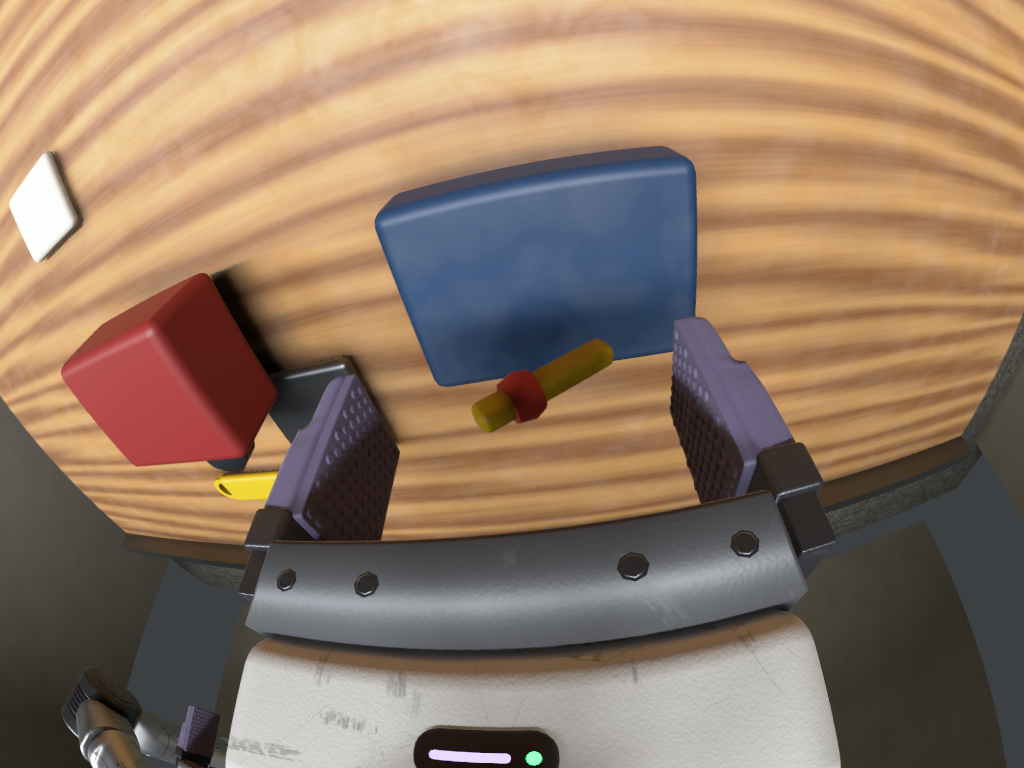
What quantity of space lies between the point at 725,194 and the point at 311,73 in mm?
302

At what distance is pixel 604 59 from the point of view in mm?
210

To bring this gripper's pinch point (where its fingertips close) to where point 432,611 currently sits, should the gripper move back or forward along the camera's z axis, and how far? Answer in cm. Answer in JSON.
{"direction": "back", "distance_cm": 7.3}

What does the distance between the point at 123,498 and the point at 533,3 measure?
1001 mm

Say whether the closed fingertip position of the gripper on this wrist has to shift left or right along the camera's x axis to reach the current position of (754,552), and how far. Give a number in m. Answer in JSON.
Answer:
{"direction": "right", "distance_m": 0.034}

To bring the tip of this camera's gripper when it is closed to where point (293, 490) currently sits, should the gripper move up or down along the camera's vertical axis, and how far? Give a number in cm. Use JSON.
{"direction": "down", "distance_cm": 2.3}

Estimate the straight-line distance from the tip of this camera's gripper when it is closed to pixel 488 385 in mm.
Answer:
255

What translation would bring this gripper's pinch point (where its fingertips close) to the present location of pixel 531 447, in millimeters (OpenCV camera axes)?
(18, 63, 309)

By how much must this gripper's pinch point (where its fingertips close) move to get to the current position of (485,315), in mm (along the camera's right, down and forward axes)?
(-18, -44, 119)

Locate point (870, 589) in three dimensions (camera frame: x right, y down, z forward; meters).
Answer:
(3.093, 1.773, 2.460)

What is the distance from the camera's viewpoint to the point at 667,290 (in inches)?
9.35

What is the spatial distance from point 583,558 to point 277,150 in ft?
1.05

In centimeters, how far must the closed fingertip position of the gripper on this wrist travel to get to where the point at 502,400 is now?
5.0

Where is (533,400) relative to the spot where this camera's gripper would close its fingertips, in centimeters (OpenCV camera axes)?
(0.7, 0.4, 4.8)

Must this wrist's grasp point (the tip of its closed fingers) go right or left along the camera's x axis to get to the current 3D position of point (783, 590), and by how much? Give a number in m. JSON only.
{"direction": "right", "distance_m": 0.036}

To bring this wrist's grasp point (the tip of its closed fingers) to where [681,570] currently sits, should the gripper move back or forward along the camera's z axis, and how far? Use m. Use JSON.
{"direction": "back", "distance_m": 0.076}

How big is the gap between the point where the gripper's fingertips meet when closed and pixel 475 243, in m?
0.12

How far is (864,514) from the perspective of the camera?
2.37 m

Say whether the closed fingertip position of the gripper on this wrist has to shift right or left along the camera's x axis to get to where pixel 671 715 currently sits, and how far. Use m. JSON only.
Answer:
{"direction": "right", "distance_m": 0.017}

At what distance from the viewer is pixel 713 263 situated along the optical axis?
302 mm
